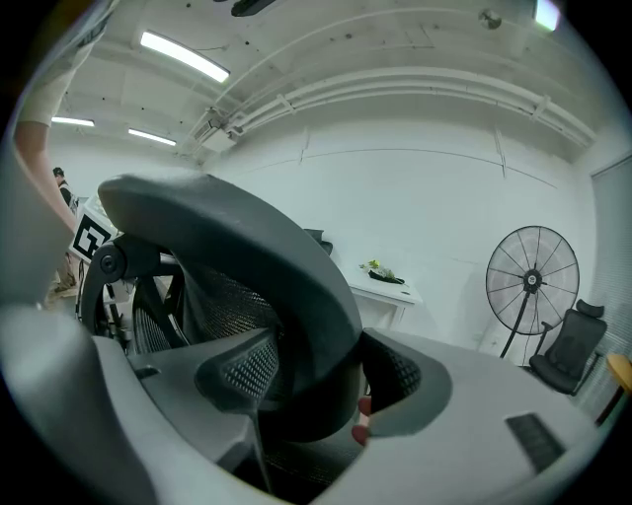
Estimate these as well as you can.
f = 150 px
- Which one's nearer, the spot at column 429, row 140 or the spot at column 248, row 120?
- The spot at column 429, row 140 is in front.
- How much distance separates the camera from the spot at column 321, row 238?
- Roughly 1.85 metres from the viewpoint.
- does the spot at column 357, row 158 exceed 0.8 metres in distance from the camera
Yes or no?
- yes
